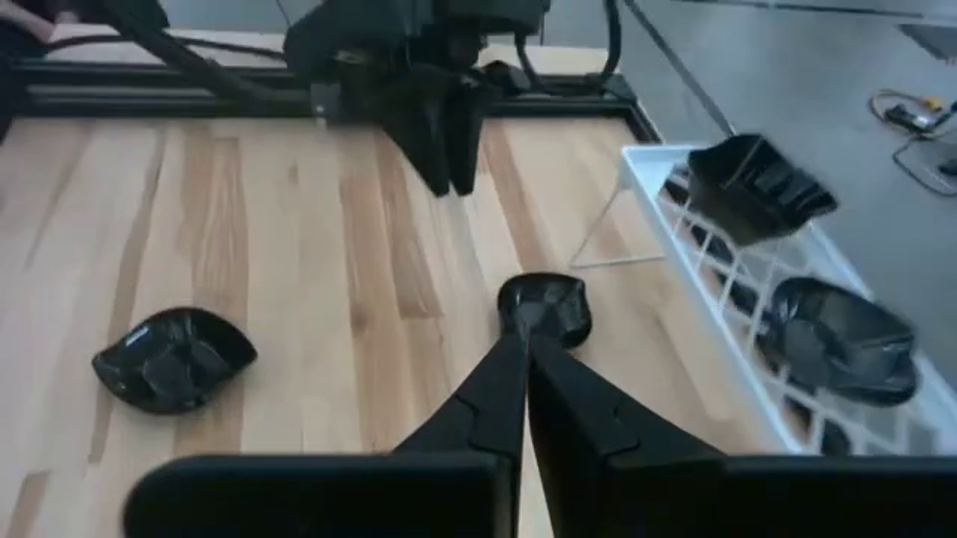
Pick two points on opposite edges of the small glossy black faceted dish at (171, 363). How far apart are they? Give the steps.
Physical size ~ 8.1 cm
Edges: (145, 319), (205, 402)
Size in pixels = sqrt((205 - 145)**2 + (402 - 319)**2) = 102 px
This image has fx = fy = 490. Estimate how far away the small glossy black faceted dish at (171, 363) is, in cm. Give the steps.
Distance = focal length * physical size / size in pixels = 490 * 8.1 / 102 = 38.9 cm
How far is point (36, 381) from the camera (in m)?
0.350
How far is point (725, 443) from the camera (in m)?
0.427
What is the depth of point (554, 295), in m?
0.458
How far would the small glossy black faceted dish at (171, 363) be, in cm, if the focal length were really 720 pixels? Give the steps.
Distance = focal length * physical size / size in pixels = 720 * 8.1 / 102 = 57.2 cm
